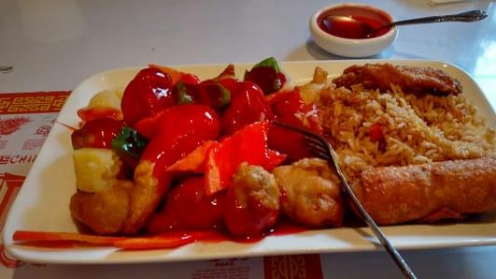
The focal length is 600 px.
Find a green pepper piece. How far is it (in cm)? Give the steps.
Location: (129, 145)
Edges: (124, 126), (134, 167)
Apparent size = sqrt((134 - 124)**2 + (167 - 126)**2) = 42 px
Physical size ~ 2.8 cm
Depth = focal length * physical size / apparent size = 600 * 2.8 / 42 = 40.0 cm
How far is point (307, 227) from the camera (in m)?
0.38
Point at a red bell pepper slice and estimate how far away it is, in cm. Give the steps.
Location: (239, 154)
Edges: (205, 179), (269, 127)
Apparent size = sqrt((269 - 205)**2 + (179 - 127)**2) = 82 px
Physical size ~ 5.6 cm
Depth = focal length * physical size / apparent size = 600 * 5.6 / 82 = 41.0 cm
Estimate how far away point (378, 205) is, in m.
0.37
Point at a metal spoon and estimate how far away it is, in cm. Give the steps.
Location: (369, 31)
Edges: (328, 27), (487, 16)
Apparent size = sqrt((487 - 328)**2 + (27 - 16)**2) = 159 px
Physical size ~ 15.8 cm
Depth = focal length * physical size / apparent size = 600 * 15.8 / 159 = 59.6 cm
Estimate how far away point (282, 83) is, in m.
0.47
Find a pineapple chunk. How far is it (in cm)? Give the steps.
Location: (95, 168)
Edges: (76, 176), (120, 159)
Apparent size = sqrt((120 - 76)**2 + (176 - 159)**2) = 47 px
Physical size ~ 3.1 cm
Depth = focal length * physical size / apparent size = 600 * 3.1 / 47 = 39.6 cm
